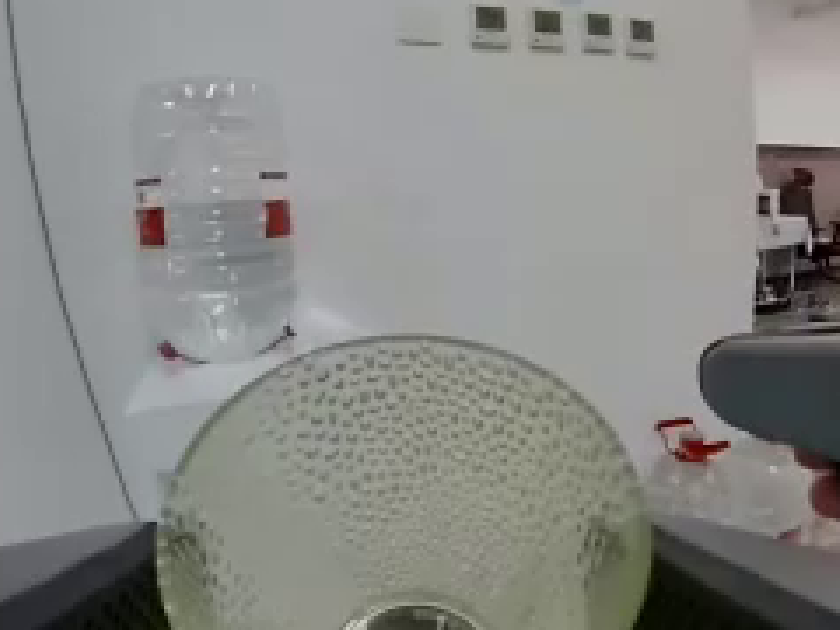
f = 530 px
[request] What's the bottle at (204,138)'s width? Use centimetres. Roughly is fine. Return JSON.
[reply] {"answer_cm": 23}
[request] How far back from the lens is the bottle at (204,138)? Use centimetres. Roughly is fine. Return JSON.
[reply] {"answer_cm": 76}
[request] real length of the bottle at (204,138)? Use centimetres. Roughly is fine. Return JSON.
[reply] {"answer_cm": 44}
